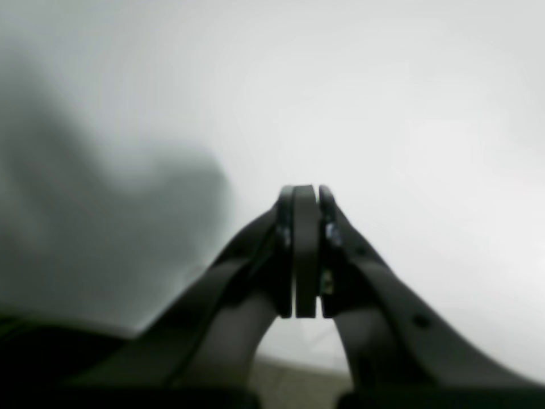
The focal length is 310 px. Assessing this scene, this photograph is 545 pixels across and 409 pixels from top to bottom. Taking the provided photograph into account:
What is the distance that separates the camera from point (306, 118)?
184 mm

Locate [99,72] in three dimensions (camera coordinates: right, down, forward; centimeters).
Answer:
(-11.3, -8.6, 21.4)

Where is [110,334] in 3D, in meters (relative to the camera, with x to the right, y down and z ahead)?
(-0.114, 0.092, 0.229)

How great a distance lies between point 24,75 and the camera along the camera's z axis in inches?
8.95

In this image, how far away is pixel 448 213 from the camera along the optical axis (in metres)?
0.17

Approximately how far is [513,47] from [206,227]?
0.20 metres

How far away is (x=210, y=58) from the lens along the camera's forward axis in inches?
7.68

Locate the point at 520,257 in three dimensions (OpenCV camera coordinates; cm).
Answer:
(13.5, 2.9, 15.5)

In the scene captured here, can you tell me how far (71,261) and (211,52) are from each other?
17.4cm

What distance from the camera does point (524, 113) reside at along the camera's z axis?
0.500 feet

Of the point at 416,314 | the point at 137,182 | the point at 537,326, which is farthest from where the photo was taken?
the point at 137,182

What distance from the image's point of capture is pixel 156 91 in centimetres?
20.5

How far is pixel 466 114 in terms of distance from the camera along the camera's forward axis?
0.16 m

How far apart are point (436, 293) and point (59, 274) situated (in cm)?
25.6

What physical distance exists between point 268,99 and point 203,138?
0.05 m

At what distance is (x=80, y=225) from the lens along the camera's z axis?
229 mm

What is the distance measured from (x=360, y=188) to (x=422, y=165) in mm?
37

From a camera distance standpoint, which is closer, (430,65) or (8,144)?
(430,65)

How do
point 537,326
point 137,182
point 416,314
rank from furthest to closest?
1. point 137,182
2. point 537,326
3. point 416,314

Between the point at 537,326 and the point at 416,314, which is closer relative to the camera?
the point at 416,314

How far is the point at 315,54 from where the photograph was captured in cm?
17.9

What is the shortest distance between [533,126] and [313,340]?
17.6 centimetres
